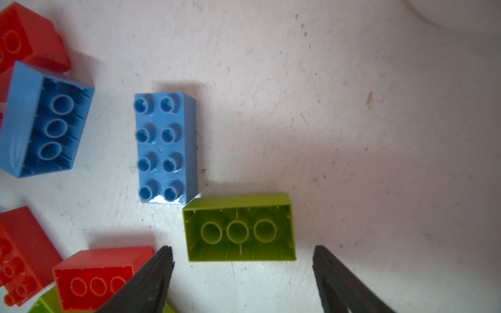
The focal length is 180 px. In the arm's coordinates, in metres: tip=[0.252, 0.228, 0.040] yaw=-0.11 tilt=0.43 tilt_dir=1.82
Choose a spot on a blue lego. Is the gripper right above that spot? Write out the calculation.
Blue lego: at (165, 147)
Going straight down, the gripper lands at: (242, 243)
Gap right in the image: about -0.047 m
Gap up in the image: about 0.054 m
Image right, in the arm's axes = (cos(yaw), sin(yaw)) = (cos(-0.11), sin(-0.11)) = (0.994, -0.110)
Image up, in the arm's axes = (-sin(yaw), cos(yaw)) = (0.110, 0.994)
Move = gap right * image right + gap up * image up = -0.047 * (0.994, -0.110) + 0.054 * (0.110, 0.994) = (-0.041, 0.059) m
Target = tip + move = (0.252, 0.228) + (-0.041, 0.059) = (0.211, 0.287) m
Distance to move = sqrt((-0.041)^2 + 0.059^2) = 0.072 m
Lined up (within 0.02 m)? 0.072 >= 0.02, so no
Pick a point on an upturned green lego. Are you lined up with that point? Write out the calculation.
Upturned green lego: at (238, 227)
Going straight down, the gripper lands at: (242, 243)
Gap right in the image: about -0.003 m
Gap up in the image: about 0.007 m
Image right, in the arm's axes = (cos(yaw), sin(yaw)) = (cos(-0.11), sin(-0.11)) = (0.994, -0.110)
Image up, in the arm's axes = (-sin(yaw), cos(yaw)) = (0.110, 0.994)
Move = gap right * image right + gap up * image up = -0.003 * (0.994, -0.110) + 0.007 * (0.110, 0.994) = (-0.002, 0.007) m
Target = tip + move = (0.252, 0.228) + (-0.002, 0.007) = (0.250, 0.235) m
Distance to move = sqrt((-0.002)^2 + 0.007^2) = 0.007 m
Lined up (within 0.02 m)? 0.007 < 0.02, so yes
